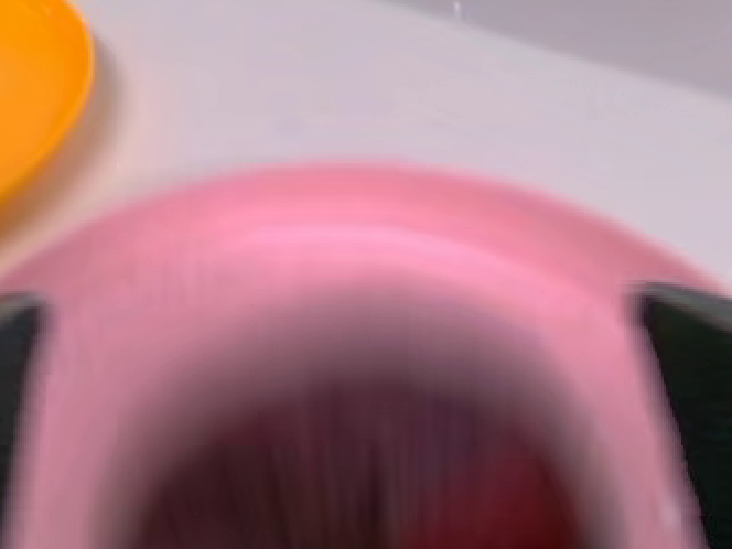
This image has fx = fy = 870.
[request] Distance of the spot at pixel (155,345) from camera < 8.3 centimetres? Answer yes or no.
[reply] no
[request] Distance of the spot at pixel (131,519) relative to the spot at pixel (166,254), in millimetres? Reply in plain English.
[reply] As the crow flies, the spot at pixel (166,254) to the spot at pixel (131,519) is 72 millimetres.
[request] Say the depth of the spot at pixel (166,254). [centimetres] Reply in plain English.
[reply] In this image, the depth of the spot at pixel (166,254) is roughly 21.5 centimetres.
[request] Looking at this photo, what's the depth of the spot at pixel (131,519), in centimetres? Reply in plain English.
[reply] Looking through the camera, the spot at pixel (131,519) is about 16.6 centimetres away.
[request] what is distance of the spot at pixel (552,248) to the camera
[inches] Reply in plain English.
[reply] The depth of the spot at pixel (552,248) is 8.5 inches.
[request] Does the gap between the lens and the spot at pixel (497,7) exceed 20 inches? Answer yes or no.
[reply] no
